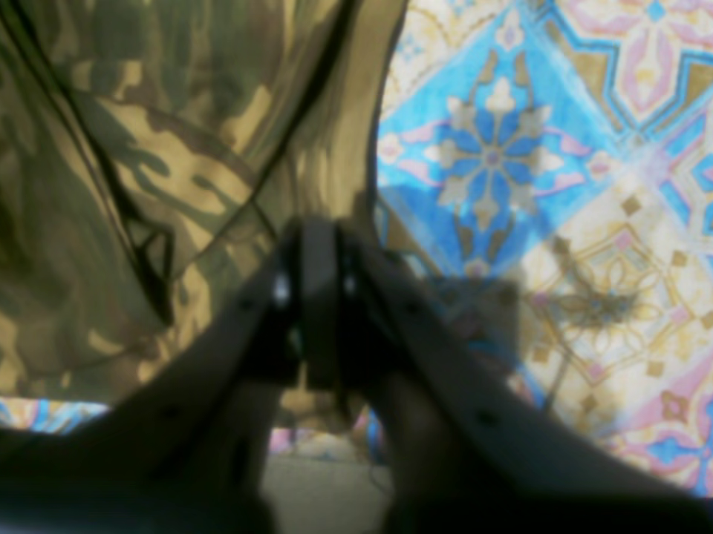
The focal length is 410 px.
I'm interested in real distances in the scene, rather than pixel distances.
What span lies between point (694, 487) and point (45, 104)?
346mm

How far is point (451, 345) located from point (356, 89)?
13.7cm

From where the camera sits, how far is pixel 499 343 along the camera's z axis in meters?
0.198

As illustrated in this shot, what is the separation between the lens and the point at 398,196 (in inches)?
7.42

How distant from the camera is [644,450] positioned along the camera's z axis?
20.6 cm

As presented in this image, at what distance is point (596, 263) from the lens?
0.196m

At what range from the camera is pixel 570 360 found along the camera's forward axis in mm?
201

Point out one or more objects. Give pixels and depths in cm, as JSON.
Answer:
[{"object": "T-shirt", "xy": [36, 185], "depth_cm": 15.8}]

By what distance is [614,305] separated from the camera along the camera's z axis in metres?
0.199

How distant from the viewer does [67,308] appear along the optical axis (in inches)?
6.39

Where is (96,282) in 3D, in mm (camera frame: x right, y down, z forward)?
(-110, 7, 164)

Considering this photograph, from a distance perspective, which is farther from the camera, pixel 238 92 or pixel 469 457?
pixel 238 92

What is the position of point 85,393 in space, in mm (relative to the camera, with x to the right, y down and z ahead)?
(-124, 58, 176)

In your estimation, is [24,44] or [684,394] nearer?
[24,44]

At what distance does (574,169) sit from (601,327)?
75 millimetres

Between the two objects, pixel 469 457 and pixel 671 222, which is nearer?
pixel 469 457

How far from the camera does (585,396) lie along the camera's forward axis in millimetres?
203

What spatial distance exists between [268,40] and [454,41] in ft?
0.266
